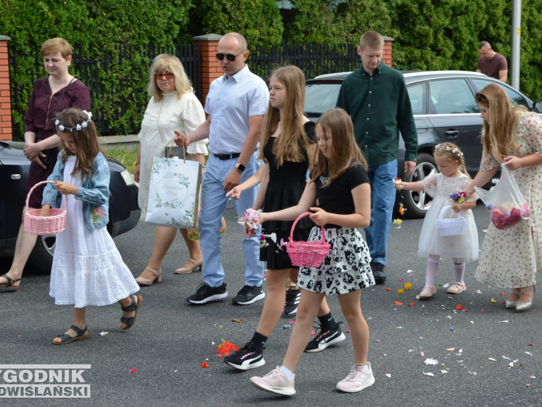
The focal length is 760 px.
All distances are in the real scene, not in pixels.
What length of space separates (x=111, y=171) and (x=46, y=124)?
1136 mm

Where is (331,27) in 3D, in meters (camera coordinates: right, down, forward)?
(1.39, -4.09, 17.62)

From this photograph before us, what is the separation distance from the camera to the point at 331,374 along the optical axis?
4460 mm

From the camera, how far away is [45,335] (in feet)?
16.9

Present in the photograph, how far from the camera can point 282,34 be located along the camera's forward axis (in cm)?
1755

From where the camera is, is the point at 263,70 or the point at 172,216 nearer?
the point at 172,216

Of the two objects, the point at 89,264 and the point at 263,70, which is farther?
the point at 263,70

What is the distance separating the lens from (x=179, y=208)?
5.89 metres

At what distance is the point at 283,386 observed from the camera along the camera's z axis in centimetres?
408

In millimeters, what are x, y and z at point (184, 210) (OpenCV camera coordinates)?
(-670, 51, 5881)

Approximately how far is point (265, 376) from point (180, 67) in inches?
125

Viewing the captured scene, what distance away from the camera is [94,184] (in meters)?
5.00

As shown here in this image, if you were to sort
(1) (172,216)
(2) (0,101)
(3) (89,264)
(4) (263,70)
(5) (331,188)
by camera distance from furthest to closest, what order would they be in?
(4) (263,70) → (2) (0,101) → (1) (172,216) → (3) (89,264) → (5) (331,188)

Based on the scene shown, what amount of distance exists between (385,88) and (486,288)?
190 cm

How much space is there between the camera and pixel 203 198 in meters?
5.81

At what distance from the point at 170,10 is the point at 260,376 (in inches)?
466

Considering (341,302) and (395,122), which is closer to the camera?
(341,302)

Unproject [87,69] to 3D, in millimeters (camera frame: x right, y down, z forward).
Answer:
(-3237, -2359, 13376)

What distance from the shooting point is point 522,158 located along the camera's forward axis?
18.2 feet

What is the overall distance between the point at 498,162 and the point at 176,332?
8.79 feet

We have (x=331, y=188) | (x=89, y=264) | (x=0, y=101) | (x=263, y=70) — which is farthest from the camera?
(x=263, y=70)

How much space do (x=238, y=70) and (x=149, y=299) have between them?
1.92 metres

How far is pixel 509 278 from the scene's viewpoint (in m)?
5.66
